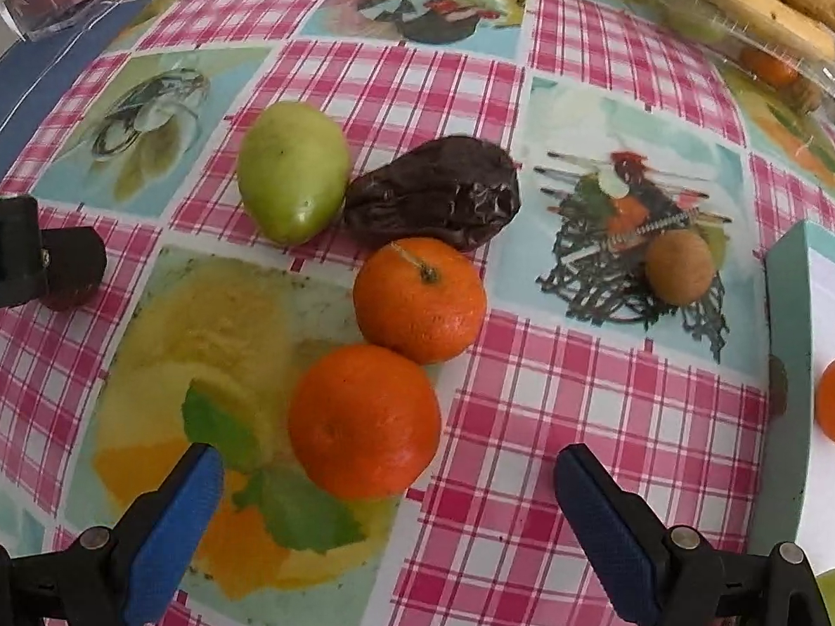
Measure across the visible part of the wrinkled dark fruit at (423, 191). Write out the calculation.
True span ≈ 5.4 cm
Edge pixels: (347, 188), (520, 195)
Apparent span = √((520 - 347)² + (195 - 188)²) = 173 px
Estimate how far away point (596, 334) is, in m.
0.13
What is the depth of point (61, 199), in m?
0.17
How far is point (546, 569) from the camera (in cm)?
10.7
